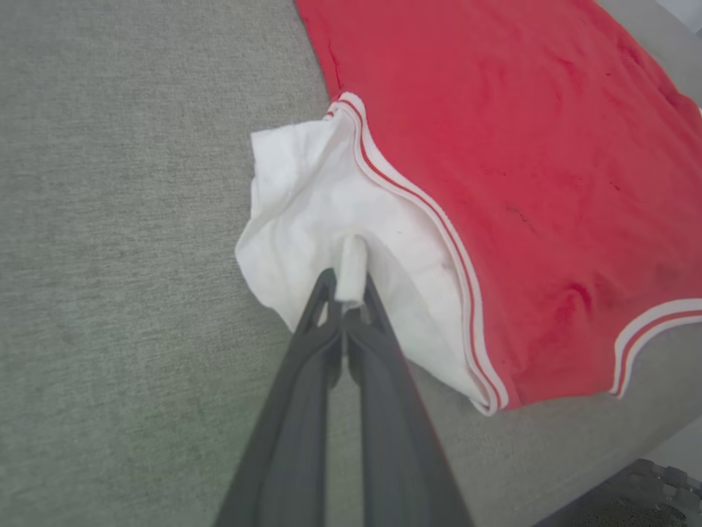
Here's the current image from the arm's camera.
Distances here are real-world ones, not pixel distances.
[request] What is the Euclidean distance between the spot at pixel (x=484, y=35) and the spot at pixel (x=660, y=298)? Reply in plain English.
[reply] Best guess: 8.5 in.
[request] Give the depth of the spot at pixel (x=168, y=49) relative to the camera. Reply in plain English.
[reply] Looks like 7.1 in.
[request] What's the depth of the spot at pixel (x=660, y=298) in this frame? Reply in plain English.
[reply] Around 8.1 in.
[request] Under 5 in from the camera, the spot at pixel (x=566, y=231)?
[reply] No
[request] distance between the spot at pixel (x=364, y=219) and the spot at pixel (x=566, y=231)? Reply in plain English.
[reply] I get 4.9 in.
[request] I'd like to know the distance between the spot at pixel (x=629, y=309) and the spot at pixel (x=503, y=91). Reply in plain English.
[reply] 6.2 in or so.
[request] Would you say the spot at pixel (x=629, y=309) is behind the spot at pixel (x=484, y=35), depth-wise, from the camera's view?
[reply] No
[request] Less than 20 in between the lens and the spot at pixel (x=503, y=91)?
[reply] Yes
